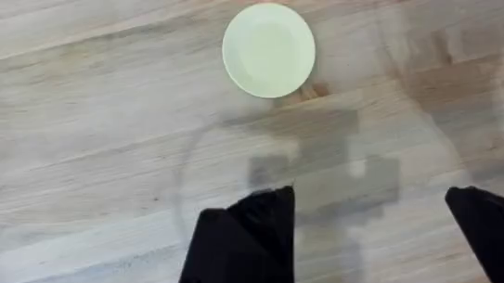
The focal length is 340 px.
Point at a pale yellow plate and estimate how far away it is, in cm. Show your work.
Position in the image: (269, 49)
Opposite edges: (222, 51), (316, 51)
Span in the image = 316 - 222 = 94 px
Physical span ≈ 11.7 cm
Distance = focal length · physical span / span in the image = 340 · 11.7 / 94 = 42.3 cm
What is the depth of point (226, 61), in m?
0.421
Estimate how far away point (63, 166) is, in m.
0.427
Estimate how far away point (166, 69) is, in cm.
42.3
